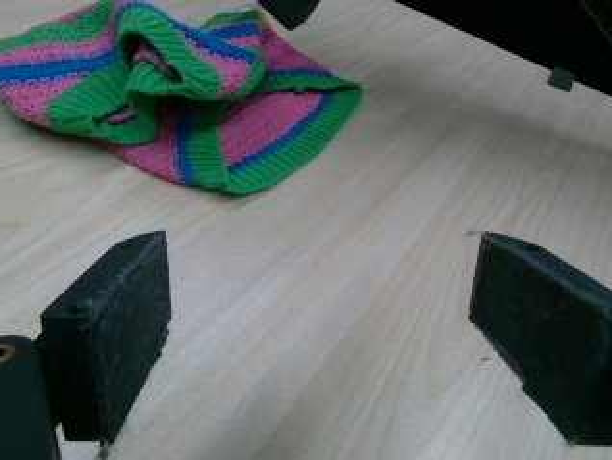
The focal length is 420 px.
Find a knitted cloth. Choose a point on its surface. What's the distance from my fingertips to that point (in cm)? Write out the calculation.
Where the fingertips would meet: pixel (322, 255), depth ≈ 11.2 cm
Knitted cloth: pixel (214, 108), depth ≈ 22.9 cm
Forward = object depth - fingertip depth = 22.9 - 11.2 = 11.7 cm
Right of the fingertips ≈ -4.8 cm
Down from the fingertips ≈ -7.4 cm
Straight-line distance = √(forward² + right² + down²) = √(11.7² + (-4.8)² + (-7.4)²) = 14.7 cm
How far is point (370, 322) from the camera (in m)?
0.172
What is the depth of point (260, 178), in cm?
21.5
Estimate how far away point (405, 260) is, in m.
0.200
